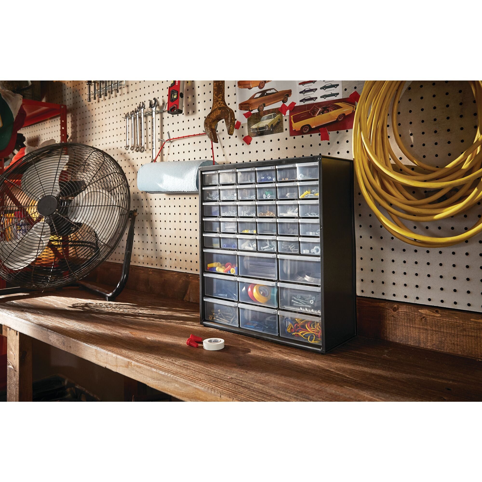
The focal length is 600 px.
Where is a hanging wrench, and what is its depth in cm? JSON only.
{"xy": [153, 111], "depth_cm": 197.4}
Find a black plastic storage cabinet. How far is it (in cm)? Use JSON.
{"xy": [280, 257], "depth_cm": 145.5}
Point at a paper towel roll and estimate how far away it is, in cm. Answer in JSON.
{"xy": [170, 177], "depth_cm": 182.4}
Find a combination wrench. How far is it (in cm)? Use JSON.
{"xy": [142, 127], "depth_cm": 201.7}
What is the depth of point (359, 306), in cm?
153.0
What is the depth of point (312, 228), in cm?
140.6
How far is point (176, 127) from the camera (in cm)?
191.9
